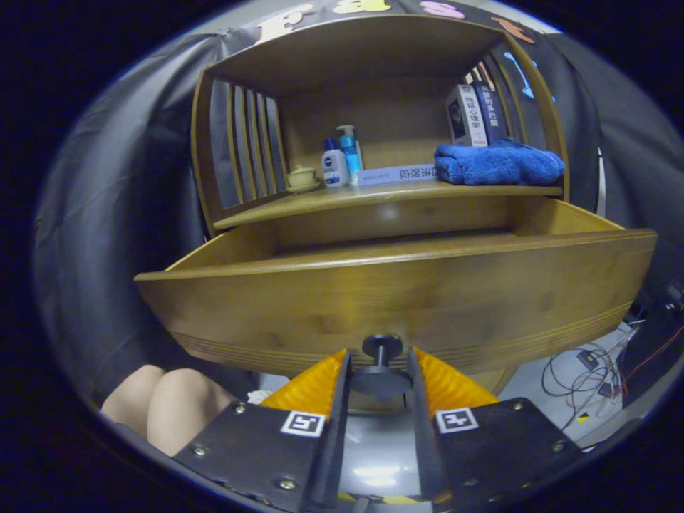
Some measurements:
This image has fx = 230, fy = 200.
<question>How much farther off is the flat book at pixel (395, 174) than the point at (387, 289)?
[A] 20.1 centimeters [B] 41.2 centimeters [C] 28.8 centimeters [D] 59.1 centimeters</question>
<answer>[C] 28.8 centimeters</answer>
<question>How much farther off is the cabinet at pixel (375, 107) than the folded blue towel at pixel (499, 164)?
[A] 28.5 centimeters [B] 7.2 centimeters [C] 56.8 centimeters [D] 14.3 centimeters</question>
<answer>[A] 28.5 centimeters</answer>
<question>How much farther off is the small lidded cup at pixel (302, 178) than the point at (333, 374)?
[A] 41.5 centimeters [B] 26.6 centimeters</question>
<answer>[A] 41.5 centimeters</answer>
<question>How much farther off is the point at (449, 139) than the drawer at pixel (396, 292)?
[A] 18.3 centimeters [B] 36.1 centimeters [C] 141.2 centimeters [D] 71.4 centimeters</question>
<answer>[B] 36.1 centimeters</answer>
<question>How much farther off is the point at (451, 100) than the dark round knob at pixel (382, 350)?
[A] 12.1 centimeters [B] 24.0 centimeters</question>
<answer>[B] 24.0 centimeters</answer>
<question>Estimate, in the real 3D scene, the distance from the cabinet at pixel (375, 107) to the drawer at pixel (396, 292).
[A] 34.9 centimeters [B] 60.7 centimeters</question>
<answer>[B] 60.7 centimeters</answer>
